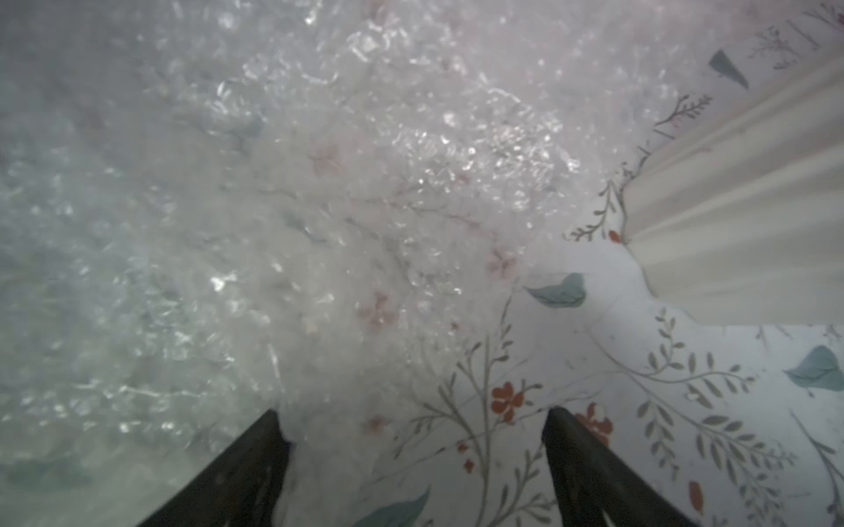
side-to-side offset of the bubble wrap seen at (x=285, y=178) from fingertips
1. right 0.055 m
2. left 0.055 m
2. left 0.055 m

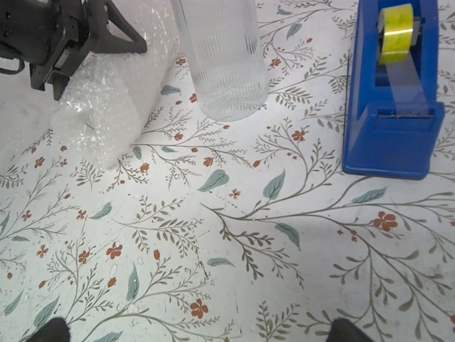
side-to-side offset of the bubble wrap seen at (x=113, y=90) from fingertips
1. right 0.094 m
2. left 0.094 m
2. left 0.094 m

